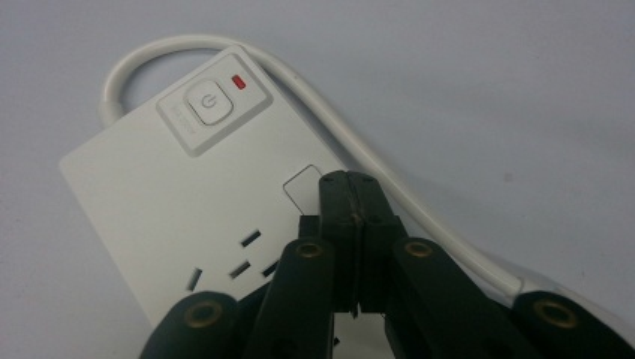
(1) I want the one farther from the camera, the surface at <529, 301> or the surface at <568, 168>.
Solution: The surface at <568, 168>.
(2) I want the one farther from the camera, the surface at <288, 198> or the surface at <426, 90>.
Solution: The surface at <426, 90>.
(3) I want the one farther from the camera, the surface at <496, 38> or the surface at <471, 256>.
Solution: The surface at <496, 38>.
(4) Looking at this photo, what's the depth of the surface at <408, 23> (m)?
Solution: 0.161m.
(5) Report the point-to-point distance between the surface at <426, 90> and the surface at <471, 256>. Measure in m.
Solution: 0.078m.
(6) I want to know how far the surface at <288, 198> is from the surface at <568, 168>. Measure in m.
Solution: 0.123m.
